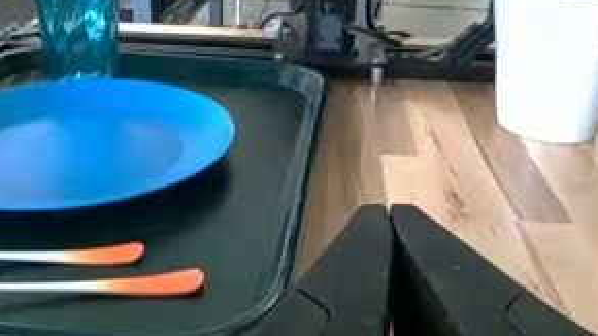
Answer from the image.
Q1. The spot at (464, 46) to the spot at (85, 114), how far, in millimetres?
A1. Approx. 408 mm.

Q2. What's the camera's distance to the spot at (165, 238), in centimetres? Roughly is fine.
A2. Approx. 44 cm.

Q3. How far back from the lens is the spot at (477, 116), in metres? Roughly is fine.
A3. Approx. 0.64 m.

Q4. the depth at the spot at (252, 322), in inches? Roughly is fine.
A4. Approx. 14 in.

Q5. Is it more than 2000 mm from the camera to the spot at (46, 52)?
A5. No.

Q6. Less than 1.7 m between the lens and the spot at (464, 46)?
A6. Yes.

